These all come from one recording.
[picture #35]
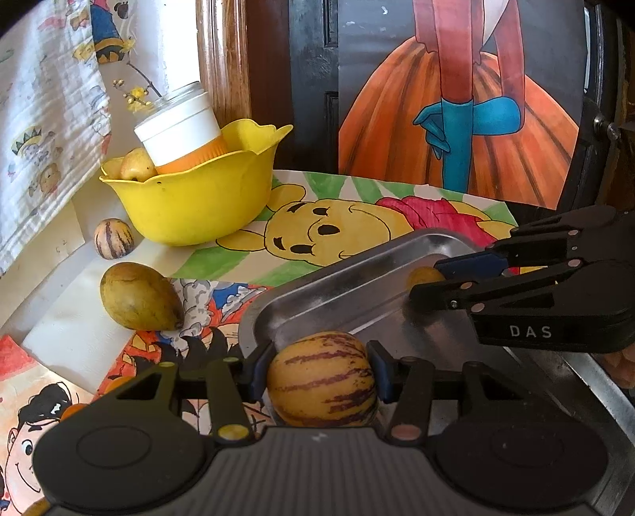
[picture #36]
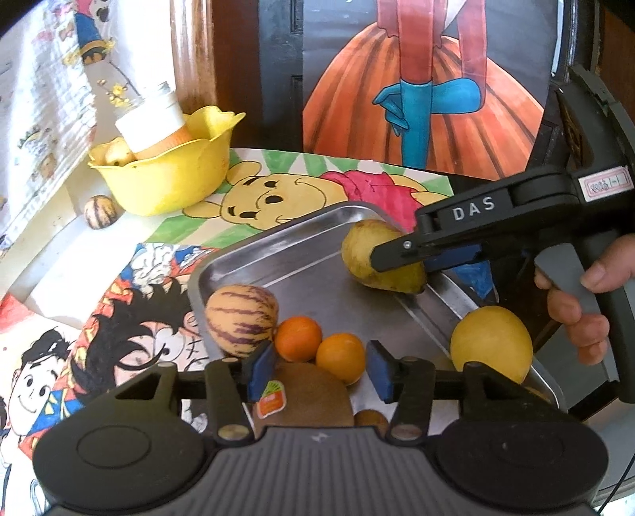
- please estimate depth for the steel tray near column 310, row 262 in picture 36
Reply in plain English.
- Its depth is about 267 millimetres.
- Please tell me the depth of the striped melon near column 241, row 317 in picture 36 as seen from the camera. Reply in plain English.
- Approximately 175 millimetres.
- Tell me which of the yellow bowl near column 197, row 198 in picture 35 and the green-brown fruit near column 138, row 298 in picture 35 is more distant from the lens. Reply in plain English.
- The yellow bowl.
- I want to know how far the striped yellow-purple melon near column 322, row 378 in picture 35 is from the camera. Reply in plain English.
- Looks like 114 millimetres.
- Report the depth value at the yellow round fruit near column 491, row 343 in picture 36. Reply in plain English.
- The depth is 153 millimetres.
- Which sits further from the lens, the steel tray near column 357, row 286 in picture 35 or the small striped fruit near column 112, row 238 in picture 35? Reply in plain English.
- That would be the small striped fruit.
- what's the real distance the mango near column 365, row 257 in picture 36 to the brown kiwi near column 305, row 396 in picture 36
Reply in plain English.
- Somewhere around 113 millimetres.
